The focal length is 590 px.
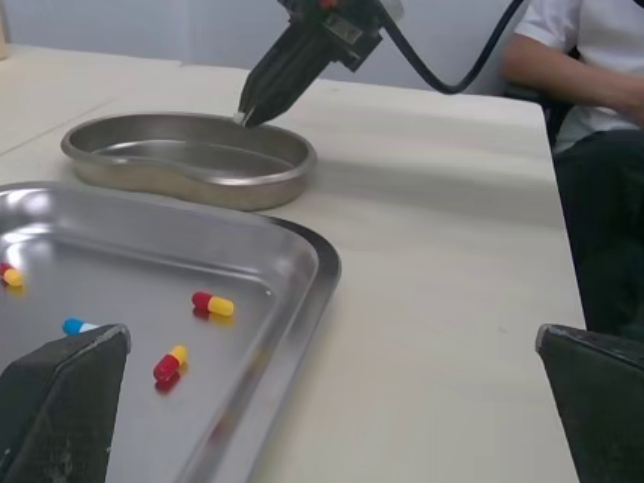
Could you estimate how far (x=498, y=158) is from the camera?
487 mm

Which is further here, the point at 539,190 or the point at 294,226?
the point at 539,190

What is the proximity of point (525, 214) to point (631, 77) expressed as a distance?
0.792 m

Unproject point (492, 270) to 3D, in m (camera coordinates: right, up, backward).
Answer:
(0.094, -0.016, -0.331)

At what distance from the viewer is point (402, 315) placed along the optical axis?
0.286 meters

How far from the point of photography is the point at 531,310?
29.9 cm

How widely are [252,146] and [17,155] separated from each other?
173 mm

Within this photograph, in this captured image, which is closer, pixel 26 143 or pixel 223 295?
pixel 223 295

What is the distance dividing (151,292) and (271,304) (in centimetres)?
6.0

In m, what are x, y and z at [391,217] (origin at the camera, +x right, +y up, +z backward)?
(0.044, 0.014, -0.379)

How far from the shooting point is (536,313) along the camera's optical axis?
0.297 m

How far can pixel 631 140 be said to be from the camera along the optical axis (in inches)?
34.91

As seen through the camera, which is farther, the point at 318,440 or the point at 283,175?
the point at 283,175

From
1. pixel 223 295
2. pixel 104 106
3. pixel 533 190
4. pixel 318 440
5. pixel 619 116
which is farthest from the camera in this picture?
pixel 619 116

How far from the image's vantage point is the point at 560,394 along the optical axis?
3.79 inches

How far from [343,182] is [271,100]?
0.259 ft

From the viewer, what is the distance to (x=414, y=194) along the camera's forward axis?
1.350 feet

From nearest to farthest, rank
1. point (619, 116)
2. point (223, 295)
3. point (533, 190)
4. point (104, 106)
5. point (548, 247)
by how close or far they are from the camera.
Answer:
point (223, 295) → point (548, 247) → point (533, 190) → point (104, 106) → point (619, 116)

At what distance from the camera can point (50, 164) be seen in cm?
41.5

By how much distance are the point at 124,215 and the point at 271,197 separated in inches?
3.57

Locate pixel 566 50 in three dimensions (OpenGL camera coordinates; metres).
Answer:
(0.444, 0.346, -1.130)

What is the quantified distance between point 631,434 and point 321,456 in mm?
143

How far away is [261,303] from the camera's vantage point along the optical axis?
0.930 feet
